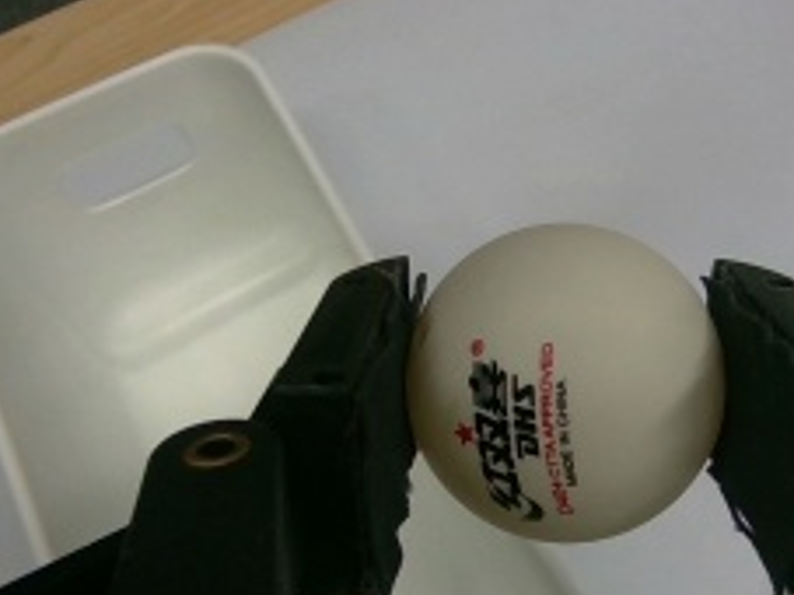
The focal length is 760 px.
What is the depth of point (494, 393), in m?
0.085
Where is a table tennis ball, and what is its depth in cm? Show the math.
Pixel: (564, 358)
Endpoints: (410, 383), (722, 383)
Apparent size = 722 - 410 = 312 px
Real size: about 3.7 cm
Depth = focal length * real size / apparent size = 760 * 3.7 / 312 = 9.0 cm
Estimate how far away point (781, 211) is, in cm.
30.3
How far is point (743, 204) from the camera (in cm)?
30.5
